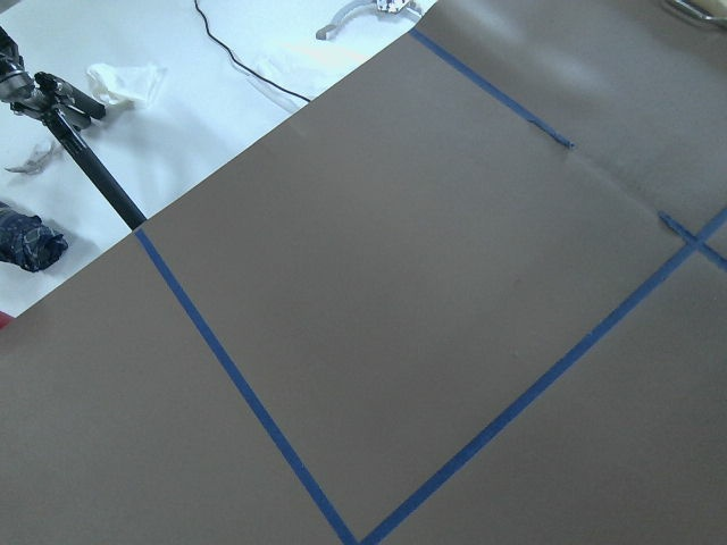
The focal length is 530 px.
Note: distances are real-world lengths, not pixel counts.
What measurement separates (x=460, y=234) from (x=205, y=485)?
32.6 centimetres

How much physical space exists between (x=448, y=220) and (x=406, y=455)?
0.228m

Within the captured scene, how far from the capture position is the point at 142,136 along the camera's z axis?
798 millimetres

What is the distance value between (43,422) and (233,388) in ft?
0.613

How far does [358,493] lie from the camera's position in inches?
17.05

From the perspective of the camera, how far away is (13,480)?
480 millimetres

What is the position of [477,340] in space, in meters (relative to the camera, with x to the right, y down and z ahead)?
(0.101, 0.058, 0.472)

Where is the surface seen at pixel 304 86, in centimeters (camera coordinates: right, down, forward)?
(-8.9, -28.5, 79.6)

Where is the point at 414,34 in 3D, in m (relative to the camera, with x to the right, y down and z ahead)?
(0.060, -0.291, 0.636)

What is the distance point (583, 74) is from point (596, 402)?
0.358m

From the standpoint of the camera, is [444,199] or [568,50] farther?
[568,50]

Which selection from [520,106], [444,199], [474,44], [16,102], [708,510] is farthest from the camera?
[16,102]

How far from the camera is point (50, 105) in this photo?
0.693 m

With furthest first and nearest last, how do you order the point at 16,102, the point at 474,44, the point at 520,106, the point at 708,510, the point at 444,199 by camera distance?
the point at 16,102 → the point at 474,44 → the point at 520,106 → the point at 444,199 → the point at 708,510

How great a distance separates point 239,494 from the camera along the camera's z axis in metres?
0.446

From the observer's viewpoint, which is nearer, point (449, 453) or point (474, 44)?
point (449, 453)

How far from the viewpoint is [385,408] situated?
0.459 metres

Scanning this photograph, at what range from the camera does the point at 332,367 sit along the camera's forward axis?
481mm

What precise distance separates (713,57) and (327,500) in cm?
59.6

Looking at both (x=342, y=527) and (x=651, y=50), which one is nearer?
(x=342, y=527)

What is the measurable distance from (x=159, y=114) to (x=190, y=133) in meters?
0.070

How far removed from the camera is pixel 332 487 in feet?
1.437

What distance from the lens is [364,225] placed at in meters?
0.538
